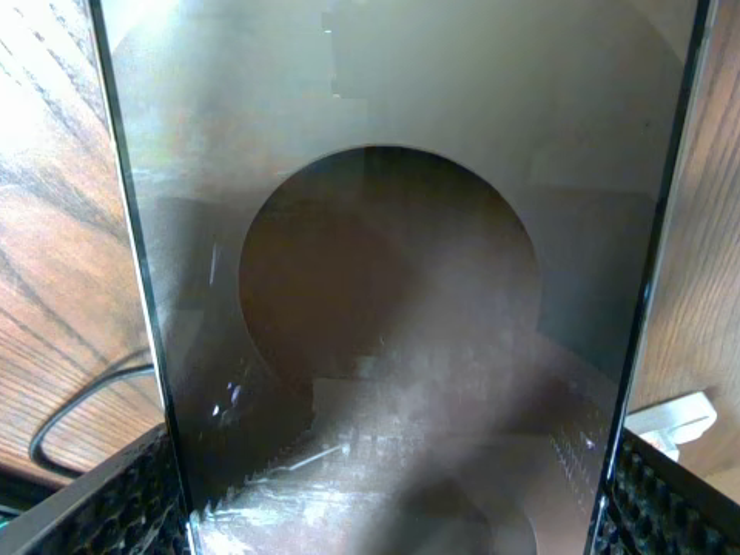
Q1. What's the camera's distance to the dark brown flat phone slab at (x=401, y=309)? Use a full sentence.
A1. From the lens, the dark brown flat phone slab at (x=401, y=309) is about 7.9 cm away.

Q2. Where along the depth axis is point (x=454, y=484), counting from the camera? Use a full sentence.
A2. The distance from the camera to point (x=454, y=484) is 8.7 cm.

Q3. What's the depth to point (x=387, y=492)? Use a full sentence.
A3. The depth at point (x=387, y=492) is 8.8 cm.

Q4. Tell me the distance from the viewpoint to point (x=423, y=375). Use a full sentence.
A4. The depth at point (x=423, y=375) is 8.2 cm.

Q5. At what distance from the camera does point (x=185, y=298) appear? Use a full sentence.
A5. Point (x=185, y=298) lies at roughly 8.1 cm from the camera.

